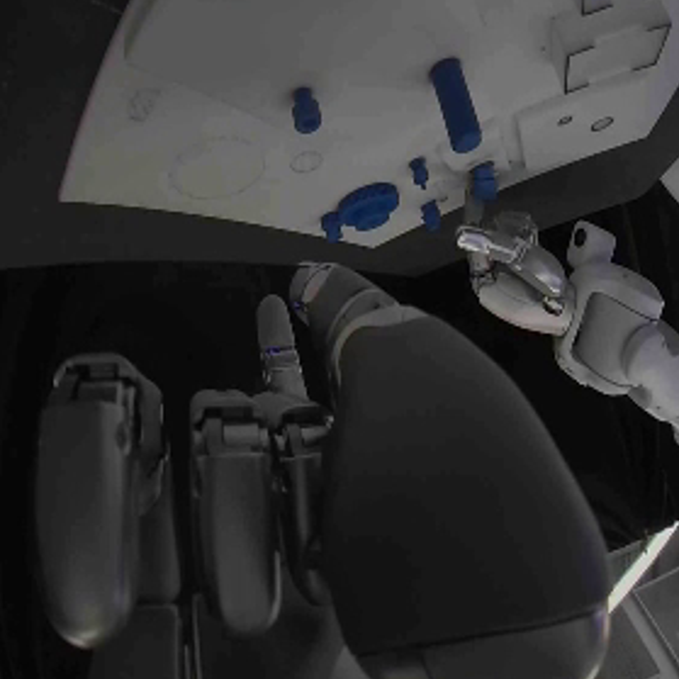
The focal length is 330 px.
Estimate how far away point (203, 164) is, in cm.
18.0
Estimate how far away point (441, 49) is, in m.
0.13
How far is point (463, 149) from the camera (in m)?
0.14
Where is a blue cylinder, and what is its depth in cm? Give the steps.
Pixel: (451, 86)
Edges: (443, 62), (469, 148)
Span in the image = √((469 - 443)² + (148 - 62)²) = 90 px
Physical span ≈ 4.0 cm
Depth = focal length × physical span / span in the image = 330 × 4.0 / 90 = 14.7 cm
